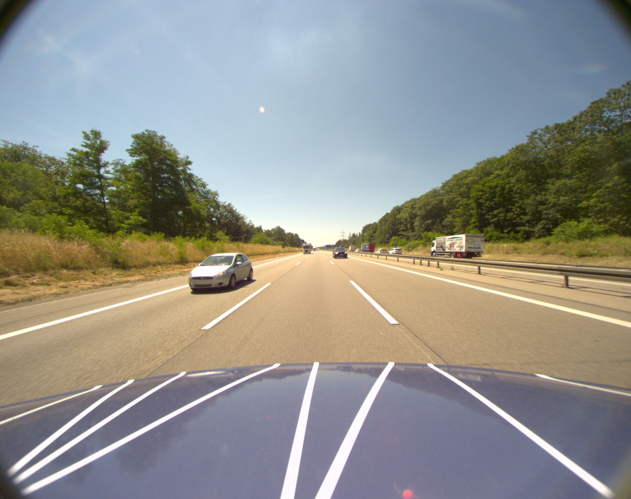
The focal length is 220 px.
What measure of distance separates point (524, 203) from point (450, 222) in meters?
26.7

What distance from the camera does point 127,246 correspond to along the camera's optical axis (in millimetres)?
15818

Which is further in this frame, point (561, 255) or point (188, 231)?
point (188, 231)

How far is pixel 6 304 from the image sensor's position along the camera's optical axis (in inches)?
286

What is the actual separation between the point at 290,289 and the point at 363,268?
9.67 m

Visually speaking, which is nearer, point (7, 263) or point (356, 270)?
point (7, 263)

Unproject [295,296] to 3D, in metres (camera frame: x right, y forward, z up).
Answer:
(-0.74, 7.82, -1.57)

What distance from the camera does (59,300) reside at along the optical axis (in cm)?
837

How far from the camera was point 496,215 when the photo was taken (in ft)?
163

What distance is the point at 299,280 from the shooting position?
11.9 metres

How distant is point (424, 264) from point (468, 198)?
53055mm

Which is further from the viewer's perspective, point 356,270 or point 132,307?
point 356,270

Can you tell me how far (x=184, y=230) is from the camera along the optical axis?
131 feet

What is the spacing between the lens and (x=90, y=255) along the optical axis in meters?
12.5

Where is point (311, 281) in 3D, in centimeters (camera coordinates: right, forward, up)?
(-28, 1133, -149)

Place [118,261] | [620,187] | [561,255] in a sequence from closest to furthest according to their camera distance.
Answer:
[118,261] < [561,255] < [620,187]

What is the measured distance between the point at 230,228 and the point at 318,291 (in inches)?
2877

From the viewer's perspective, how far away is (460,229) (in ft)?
206

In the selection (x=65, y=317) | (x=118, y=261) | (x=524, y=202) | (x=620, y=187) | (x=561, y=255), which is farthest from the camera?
(x=524, y=202)

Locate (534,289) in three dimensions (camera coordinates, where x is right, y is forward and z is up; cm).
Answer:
(776, 787, -132)

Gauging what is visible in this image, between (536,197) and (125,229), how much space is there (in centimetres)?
6802

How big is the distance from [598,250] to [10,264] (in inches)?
1751

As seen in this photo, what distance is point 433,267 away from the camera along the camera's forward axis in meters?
16.5
